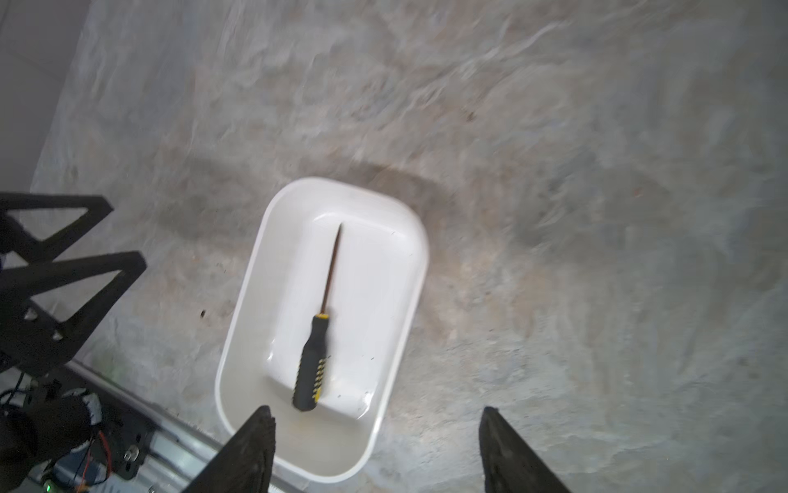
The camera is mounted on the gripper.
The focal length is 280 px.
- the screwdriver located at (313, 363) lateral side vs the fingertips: Left.
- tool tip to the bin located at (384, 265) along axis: 21 cm.
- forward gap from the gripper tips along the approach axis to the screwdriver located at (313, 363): 15 cm.
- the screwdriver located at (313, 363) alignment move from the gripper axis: 8 cm left / 14 cm down.
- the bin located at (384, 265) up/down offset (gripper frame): 6 cm down.
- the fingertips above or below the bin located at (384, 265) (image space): Below.
